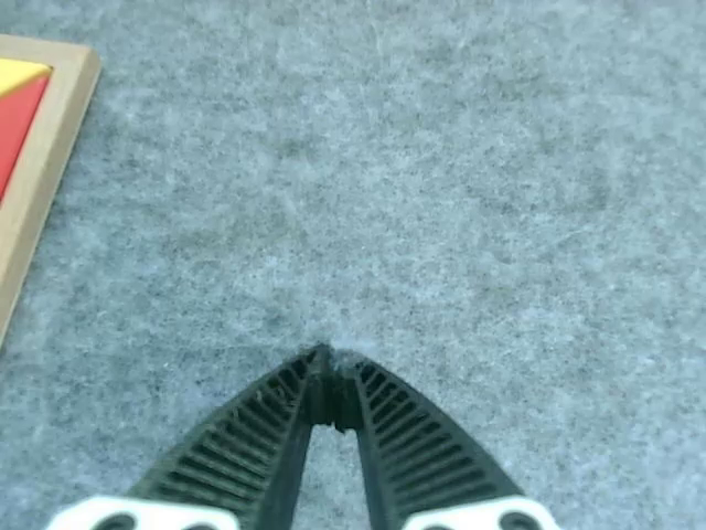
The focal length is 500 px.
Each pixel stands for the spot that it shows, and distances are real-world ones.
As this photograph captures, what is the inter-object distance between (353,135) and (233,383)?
88 millimetres

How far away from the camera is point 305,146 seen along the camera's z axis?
0.166 m

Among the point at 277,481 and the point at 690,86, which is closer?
the point at 277,481

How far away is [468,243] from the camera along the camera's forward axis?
0.156 meters

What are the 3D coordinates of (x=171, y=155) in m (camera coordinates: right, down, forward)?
(-0.064, -0.037, 0.166)

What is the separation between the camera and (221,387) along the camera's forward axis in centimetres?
14.5

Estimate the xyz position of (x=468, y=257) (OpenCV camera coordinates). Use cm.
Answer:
(3.2, -0.2, 15.5)

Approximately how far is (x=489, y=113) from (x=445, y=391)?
93 mm

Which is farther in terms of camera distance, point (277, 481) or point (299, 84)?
point (299, 84)

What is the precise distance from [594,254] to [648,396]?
0.044 m

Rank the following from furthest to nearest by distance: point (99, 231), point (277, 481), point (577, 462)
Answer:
point (99, 231) > point (577, 462) > point (277, 481)

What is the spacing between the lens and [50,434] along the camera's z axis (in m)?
0.142

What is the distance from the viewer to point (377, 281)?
0.153m

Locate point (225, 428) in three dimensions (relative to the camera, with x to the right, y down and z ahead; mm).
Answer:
(-27, 31, 96)

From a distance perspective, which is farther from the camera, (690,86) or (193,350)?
(690,86)

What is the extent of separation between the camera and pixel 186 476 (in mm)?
85

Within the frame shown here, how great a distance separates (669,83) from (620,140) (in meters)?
0.029

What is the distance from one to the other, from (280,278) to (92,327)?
0.058 meters

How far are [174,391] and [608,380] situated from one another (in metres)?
0.125

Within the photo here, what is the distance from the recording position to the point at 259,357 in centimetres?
14.7

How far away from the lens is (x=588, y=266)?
6.02 inches

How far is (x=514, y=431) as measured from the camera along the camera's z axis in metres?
0.141

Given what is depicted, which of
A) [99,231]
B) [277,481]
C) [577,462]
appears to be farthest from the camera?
[99,231]
